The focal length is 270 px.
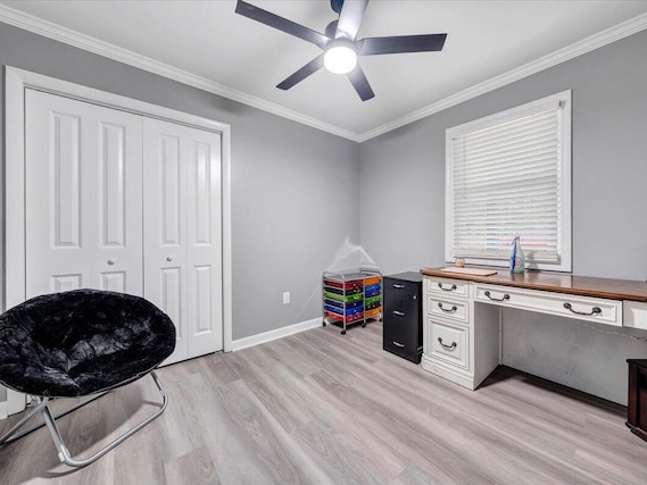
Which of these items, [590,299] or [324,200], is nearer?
[590,299]

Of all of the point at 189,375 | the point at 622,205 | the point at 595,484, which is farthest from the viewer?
the point at 189,375

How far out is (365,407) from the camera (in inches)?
68.9

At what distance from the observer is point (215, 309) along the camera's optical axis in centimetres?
254

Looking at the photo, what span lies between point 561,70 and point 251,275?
3.05 m

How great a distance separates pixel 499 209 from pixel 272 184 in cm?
216

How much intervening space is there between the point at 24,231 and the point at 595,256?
374 cm

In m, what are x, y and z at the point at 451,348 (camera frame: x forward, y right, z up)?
(2.03, 0.97, -0.80)

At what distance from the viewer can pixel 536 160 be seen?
211 centimetres

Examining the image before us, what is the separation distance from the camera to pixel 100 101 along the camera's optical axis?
2.00 m

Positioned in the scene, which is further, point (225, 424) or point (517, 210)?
point (517, 210)

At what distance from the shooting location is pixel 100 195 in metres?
2.02

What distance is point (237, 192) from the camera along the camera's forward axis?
265 cm

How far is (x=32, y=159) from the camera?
1.80m

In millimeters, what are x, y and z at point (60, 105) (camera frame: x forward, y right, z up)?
(1887, -1749, 918)

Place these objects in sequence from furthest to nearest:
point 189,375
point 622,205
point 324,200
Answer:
point 324,200 > point 189,375 > point 622,205

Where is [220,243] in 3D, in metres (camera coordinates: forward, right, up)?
(2.58, -0.96, -0.01)

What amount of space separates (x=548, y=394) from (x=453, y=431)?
88 cm

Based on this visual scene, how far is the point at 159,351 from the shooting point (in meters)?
1.65

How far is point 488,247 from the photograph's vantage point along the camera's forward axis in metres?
2.40

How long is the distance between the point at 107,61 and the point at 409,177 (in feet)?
9.14

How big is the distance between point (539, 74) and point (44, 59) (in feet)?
11.4

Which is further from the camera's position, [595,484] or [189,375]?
[189,375]
